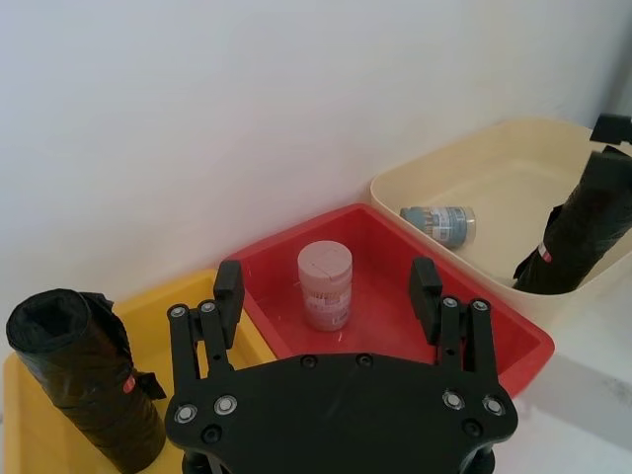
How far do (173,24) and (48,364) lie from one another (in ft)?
0.76

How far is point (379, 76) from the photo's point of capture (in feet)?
1.35

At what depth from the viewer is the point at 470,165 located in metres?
0.58

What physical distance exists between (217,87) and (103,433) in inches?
10.41

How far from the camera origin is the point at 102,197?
0.974 ft

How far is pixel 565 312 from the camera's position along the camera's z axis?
0.36 m

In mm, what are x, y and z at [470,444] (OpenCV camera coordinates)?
(38, 51, 94)

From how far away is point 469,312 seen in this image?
0.14 metres

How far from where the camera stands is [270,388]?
109 millimetres

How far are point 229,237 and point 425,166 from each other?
286 mm

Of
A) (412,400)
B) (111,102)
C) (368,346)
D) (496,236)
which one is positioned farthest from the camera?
(496,236)

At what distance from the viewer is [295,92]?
360 millimetres

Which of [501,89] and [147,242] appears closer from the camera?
[147,242]

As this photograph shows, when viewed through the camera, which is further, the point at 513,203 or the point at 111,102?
the point at 513,203

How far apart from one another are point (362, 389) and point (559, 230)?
0.998ft

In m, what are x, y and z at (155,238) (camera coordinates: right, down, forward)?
(-0.141, 0.000, 0.342)

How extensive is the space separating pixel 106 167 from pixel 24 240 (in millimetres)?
77

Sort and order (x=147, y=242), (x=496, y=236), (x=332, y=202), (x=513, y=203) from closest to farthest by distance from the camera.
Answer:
(x=147, y=242) < (x=332, y=202) < (x=496, y=236) < (x=513, y=203)

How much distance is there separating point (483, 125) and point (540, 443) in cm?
42.0

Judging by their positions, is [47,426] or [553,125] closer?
[47,426]

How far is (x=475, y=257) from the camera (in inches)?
19.10

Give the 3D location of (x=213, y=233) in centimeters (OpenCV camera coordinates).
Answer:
(-9.8, -0.5, 37.8)

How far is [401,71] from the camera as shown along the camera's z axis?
1.397 ft
